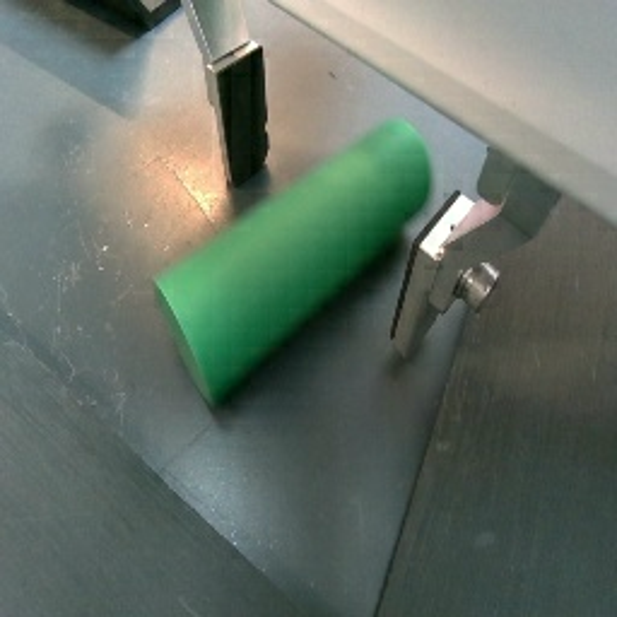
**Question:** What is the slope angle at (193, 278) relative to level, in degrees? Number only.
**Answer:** 16

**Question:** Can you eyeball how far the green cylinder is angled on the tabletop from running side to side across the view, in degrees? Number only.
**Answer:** 33

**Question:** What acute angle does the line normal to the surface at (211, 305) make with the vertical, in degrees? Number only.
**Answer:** 15

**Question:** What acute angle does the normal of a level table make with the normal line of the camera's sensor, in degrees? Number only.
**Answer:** 34

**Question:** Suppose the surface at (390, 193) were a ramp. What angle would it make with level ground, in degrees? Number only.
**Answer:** 42

